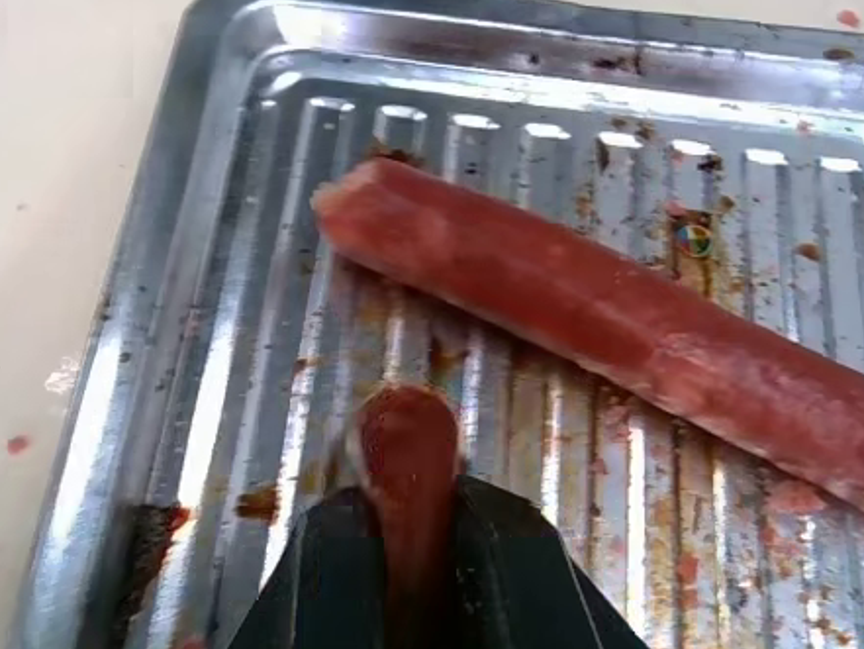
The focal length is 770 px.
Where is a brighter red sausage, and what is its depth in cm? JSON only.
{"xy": [639, 342], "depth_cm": 11.5}
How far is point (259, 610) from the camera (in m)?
0.08
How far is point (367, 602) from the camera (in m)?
0.07
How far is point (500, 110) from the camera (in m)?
0.15
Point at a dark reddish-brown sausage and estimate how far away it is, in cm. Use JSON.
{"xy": [408, 451], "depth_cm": 9.7}
